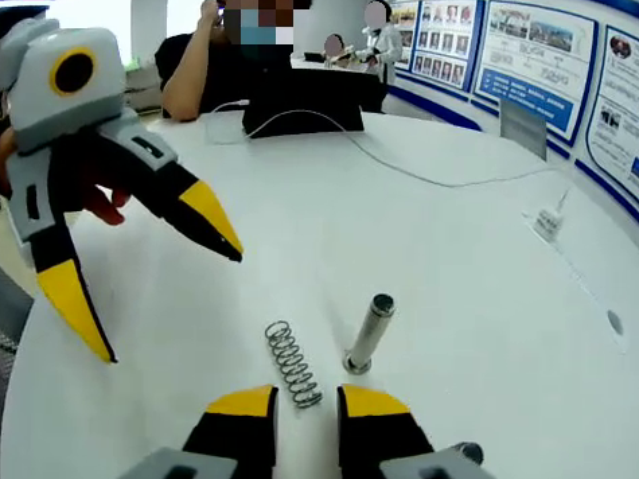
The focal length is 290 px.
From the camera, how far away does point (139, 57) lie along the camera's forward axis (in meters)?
2.971

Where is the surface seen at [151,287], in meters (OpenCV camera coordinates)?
(-0.123, 0.034, 0.180)

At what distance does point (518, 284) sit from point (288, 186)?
0.267 m

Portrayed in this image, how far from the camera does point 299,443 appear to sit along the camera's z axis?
0.376 feet

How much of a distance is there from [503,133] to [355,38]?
12.301ft

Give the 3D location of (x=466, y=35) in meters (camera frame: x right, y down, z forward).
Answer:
(1.501, -2.082, 2.034)

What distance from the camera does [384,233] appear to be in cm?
26.2

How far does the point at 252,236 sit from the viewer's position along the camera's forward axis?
23.9 centimetres

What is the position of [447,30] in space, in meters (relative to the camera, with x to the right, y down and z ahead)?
(1.422, -2.314, 2.253)

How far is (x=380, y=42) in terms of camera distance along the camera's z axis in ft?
6.327

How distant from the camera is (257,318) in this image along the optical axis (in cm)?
17.4

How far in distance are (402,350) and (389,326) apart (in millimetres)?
20

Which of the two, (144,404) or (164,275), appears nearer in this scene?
(144,404)

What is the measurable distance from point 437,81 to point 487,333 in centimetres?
334.0

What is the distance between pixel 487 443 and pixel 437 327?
0.297ft

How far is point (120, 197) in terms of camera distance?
0.155 metres

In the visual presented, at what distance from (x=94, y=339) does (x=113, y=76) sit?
141mm

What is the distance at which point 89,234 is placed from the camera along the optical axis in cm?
21.6

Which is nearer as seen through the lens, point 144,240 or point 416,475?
point 416,475

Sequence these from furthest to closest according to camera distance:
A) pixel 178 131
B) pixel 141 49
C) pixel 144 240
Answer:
pixel 141 49 > pixel 178 131 > pixel 144 240

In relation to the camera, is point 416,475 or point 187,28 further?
point 187,28

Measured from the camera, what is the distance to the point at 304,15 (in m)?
3.313

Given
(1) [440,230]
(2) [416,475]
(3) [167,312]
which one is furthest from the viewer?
(1) [440,230]
